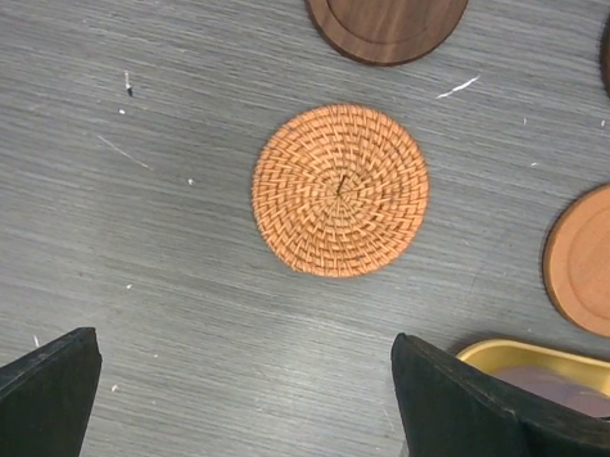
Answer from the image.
Hey, quick one: is the orange-brown coaster located at (604, 248) or the wicker coaster located at (342, 177) farther from the gripper's fingertips?
=> the orange-brown coaster
Direction to move the dark brown coaster located at (378, 19) so it's aligned with the gripper (right/left, image frame)?
=> left
Does the wicker coaster located at (342, 177) need to move down or up in the image so that it reaches the dark brown coaster located at (378, 19)?
=> up
